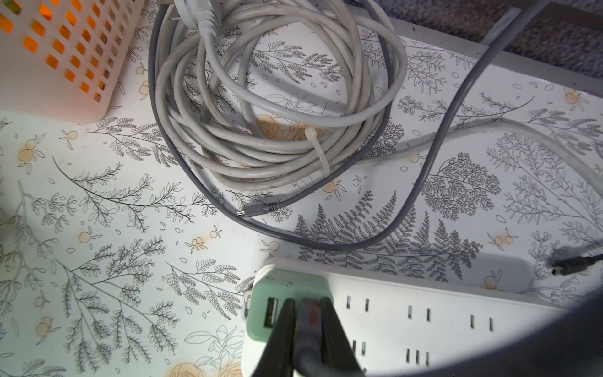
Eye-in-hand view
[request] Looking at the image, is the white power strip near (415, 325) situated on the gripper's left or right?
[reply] right
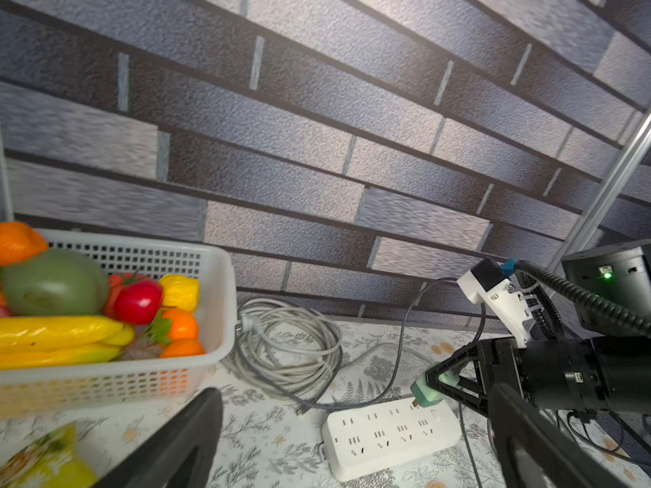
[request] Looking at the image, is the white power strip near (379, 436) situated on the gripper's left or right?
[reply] right
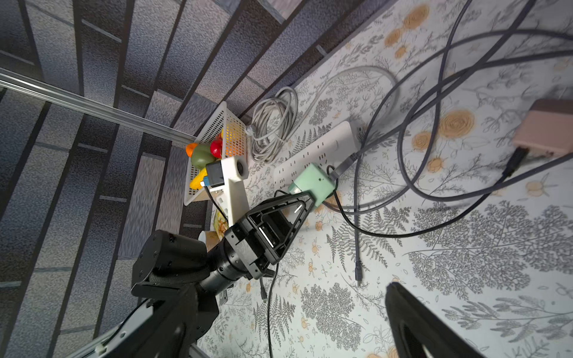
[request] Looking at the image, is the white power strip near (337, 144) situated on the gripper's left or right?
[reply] right
